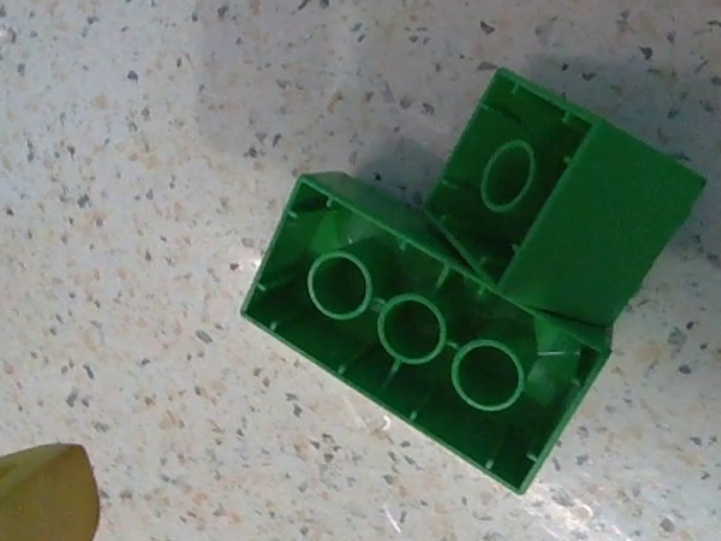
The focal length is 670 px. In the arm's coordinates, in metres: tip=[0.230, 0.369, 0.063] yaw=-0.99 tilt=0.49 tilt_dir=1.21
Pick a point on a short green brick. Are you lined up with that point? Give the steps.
Short green brick: pixel (586, 215)
Going straight down, the gripper lands at: (467, 409)
Offset right in the image: about 0.021 m
Offset up in the image: about 0.035 m
Image right, in the arm's axes = (cos(yaw), sin(yaw)) = (cos(-0.99), sin(-0.99)) = (0.549, -0.836)
Image up, in the arm's axes = (-sin(yaw), cos(yaw)) = (0.836, 0.549)
Move = offset right * image right + offset up * image up = 0.021 * (0.549, -0.836) + 0.035 * (0.836, 0.549) = (0.041, 0.002) m
Target = tip + move = (0.230, 0.369) + (0.041, 0.002) = (0.271, 0.371) m
Length of the move = sqrt(0.041^2 + 0.002^2) = 0.041 m
Lined up (within 0.02 m)? 0.041 >= 0.02, so no
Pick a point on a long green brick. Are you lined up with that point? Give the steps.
Long green brick: pixel (421, 335)
Going straight down, the gripper lands at: (467, 409)
Offset right in the image: about -0.010 m
Offset up in the image: about 0.012 m
Image right, in the arm's axes = (cos(yaw), sin(yaw)) = (cos(-0.99), sin(-0.99)) = (0.549, -0.836)
Image up, in the arm's axes = (-sin(yaw), cos(yaw)) = (0.836, 0.549)
Move = offset right * image right + offset up * image up = -0.010 * (0.549, -0.836) + 0.012 * (0.836, 0.549) = (0.005, 0.015) m
Target = tip + move = (0.230, 0.369) + (0.005, 0.015) = (0.235, 0.384) m
Length of the move = sqrt(0.005^2 + 0.015^2) = 0.016 m
Lined up (within 0.02 m)? 0.016 < 0.02, so yes
